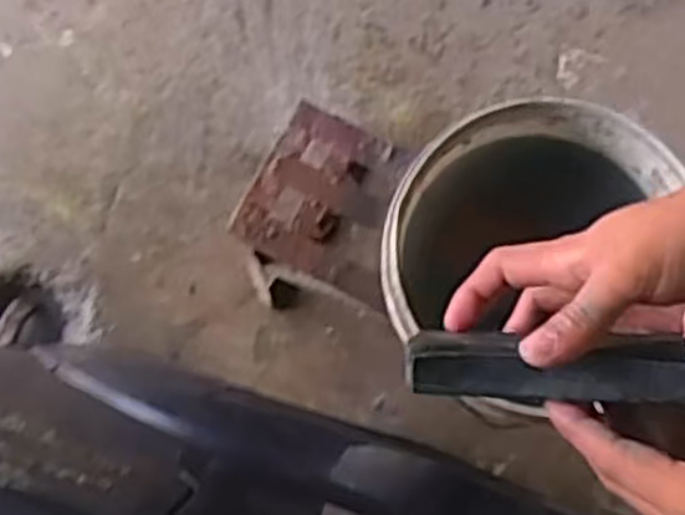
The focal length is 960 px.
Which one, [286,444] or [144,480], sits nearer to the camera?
[144,480]

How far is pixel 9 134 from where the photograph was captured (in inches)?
77.82

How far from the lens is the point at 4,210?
196.3cm

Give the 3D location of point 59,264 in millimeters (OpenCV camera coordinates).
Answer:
(-572, 14, 1933)

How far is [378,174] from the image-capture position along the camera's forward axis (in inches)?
48.37

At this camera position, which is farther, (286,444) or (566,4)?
(566,4)

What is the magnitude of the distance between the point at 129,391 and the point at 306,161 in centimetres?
42.0

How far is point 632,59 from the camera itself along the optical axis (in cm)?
193.3

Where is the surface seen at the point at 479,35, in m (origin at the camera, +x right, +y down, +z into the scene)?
(0.278, -0.452, 1.953)

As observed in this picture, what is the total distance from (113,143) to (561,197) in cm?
121.1

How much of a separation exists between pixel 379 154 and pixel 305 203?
0.380 feet

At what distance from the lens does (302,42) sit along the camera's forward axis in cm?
197.2

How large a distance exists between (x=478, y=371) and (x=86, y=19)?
5.743ft

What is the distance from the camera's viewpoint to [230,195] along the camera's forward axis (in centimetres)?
190.1

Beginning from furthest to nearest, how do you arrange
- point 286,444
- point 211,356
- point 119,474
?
point 211,356
point 286,444
point 119,474

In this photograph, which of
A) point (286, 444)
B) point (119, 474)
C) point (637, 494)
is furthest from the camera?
point (286, 444)

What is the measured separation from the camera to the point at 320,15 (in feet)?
6.52

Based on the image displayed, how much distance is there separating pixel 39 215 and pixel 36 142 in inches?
6.06

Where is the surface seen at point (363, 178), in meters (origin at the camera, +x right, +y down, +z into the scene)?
(0.027, -0.101, 1.228)

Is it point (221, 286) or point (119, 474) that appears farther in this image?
point (221, 286)

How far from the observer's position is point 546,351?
1.356 feet

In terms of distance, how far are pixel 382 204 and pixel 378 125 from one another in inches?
28.71

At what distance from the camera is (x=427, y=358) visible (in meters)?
0.43
